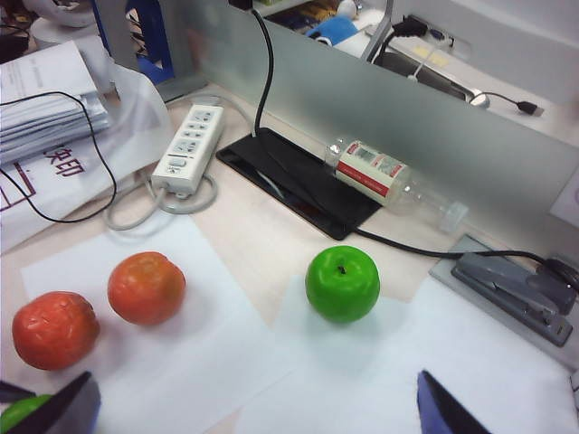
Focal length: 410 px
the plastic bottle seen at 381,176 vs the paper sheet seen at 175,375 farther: The plastic bottle.
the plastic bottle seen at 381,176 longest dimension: 21 cm.
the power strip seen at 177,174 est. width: 6 cm.
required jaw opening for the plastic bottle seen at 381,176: 6 cm.
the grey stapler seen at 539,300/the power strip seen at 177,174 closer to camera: The grey stapler.
